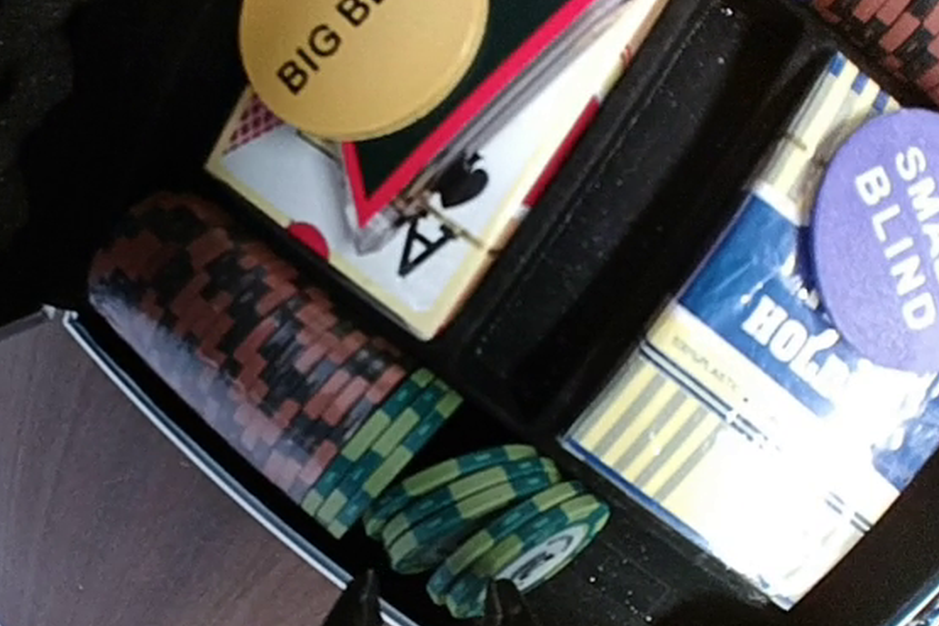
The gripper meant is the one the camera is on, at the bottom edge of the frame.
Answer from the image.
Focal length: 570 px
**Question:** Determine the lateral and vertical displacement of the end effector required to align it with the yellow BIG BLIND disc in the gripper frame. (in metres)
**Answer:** left 0.012 m, then up 0.098 m

